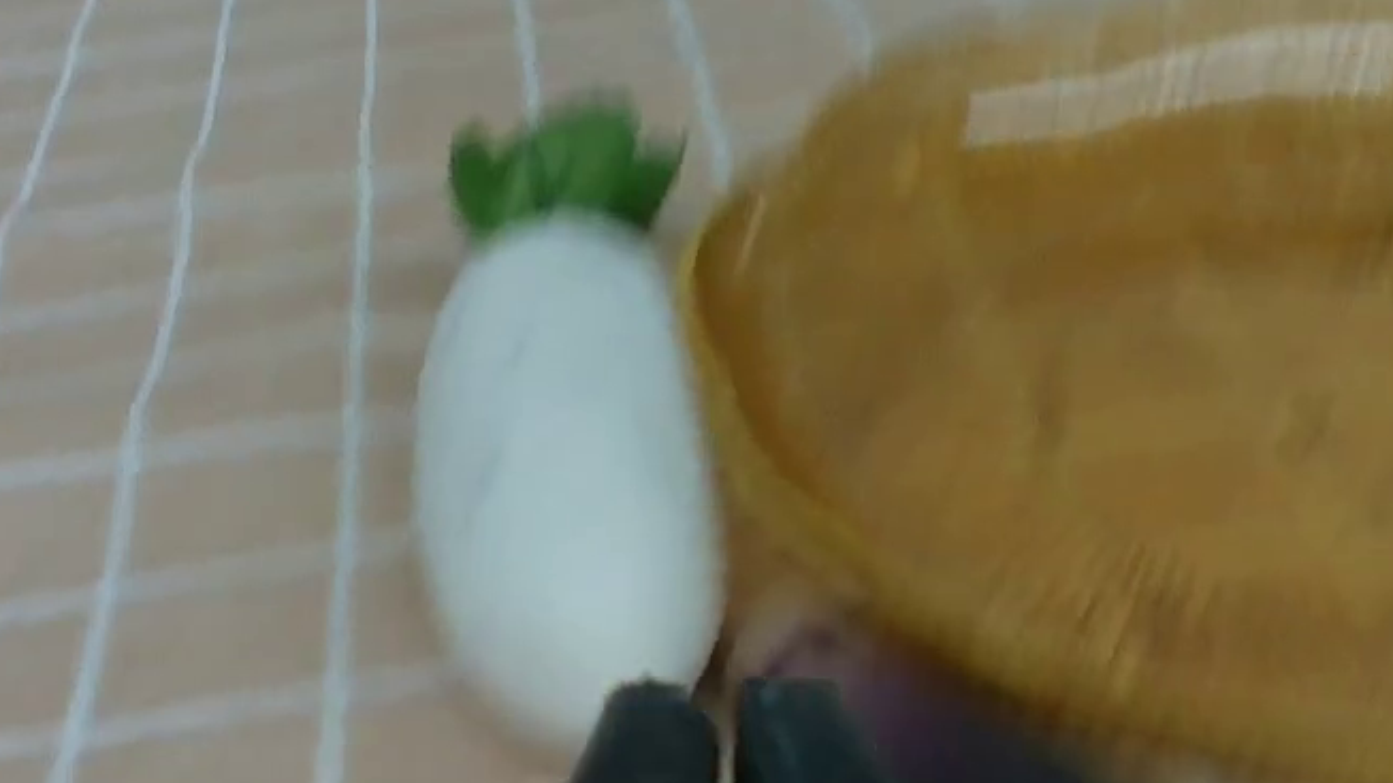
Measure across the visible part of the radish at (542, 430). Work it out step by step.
True span ≈ 5.1 cm
Opposite edges: (413, 443), (698, 415)
Span in the image = √((698 − 413)² + (443 − 415)²) = 286 px
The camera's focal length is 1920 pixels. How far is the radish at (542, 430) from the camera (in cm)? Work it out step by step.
Distance = focal length × true span / span in the image = 1920 × 5.1 / 286 = 34.2 cm
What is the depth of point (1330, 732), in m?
0.29
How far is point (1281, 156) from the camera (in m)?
0.44
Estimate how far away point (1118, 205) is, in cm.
44.5
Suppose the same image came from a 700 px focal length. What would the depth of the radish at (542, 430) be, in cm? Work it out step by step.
Distance = focal length × true span / span in the image = 700 × 5.1 / 286 = 12.5 cm
